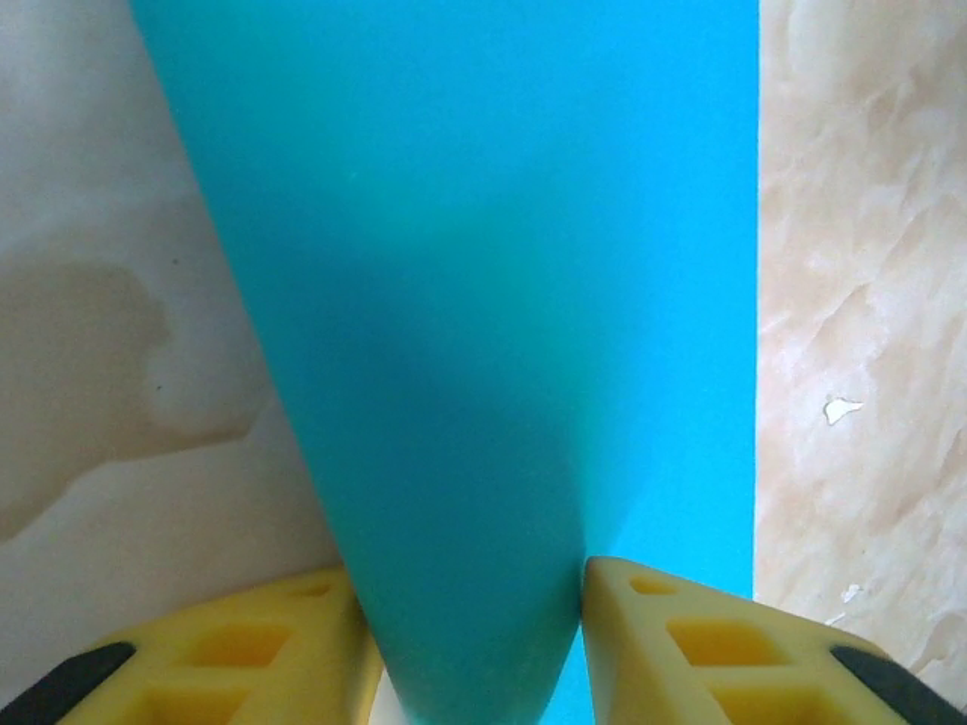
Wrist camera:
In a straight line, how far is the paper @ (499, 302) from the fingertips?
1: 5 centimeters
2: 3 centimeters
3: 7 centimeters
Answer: 1
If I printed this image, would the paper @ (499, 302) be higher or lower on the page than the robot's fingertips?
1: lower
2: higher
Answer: 2
